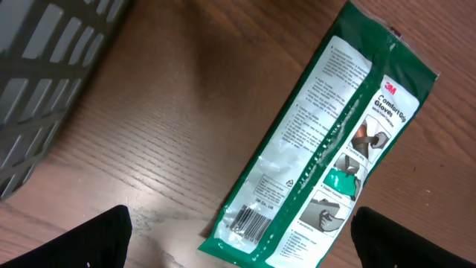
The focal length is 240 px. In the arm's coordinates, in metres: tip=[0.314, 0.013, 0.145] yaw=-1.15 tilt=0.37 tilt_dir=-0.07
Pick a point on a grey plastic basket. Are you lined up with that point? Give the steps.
Grey plastic basket: pixel (56, 32)
Spot straight below the gripper: (211, 147)
Offset right in the picture: about -0.081 m
Offset up in the picture: about 0.079 m
Picture right, in the arm's axes = (cos(yaw), sin(yaw)) = (cos(-1.15), sin(-1.15)) = (0.408, -0.913)
Picture up, in the arm's axes = (-sin(yaw), cos(yaw)) = (0.913, 0.408)
Move = offset right * picture right + offset up * picture up = -0.081 * (0.408, -0.913) + 0.079 * (0.913, 0.408) = (0.039, 0.106) m
New position = tip + move = (0.314, 0.013) + (0.039, 0.106) = (0.353, 0.119) m
Length of the move = sqrt(0.039^2 + 0.106^2) = 0.113 m
Lined up (within 0.02 m)? 0.113 >= 0.02, so no
